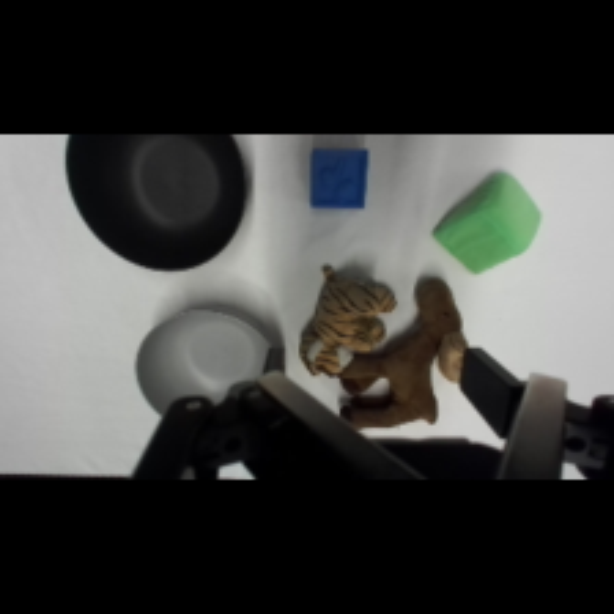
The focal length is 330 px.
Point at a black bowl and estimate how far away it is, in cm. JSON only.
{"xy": [157, 201], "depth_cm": 38.9}
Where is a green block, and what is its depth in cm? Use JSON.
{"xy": [500, 220], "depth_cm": 35.5}
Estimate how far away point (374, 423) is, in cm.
45.9
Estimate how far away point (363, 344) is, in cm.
40.9
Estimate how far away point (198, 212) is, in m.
0.394
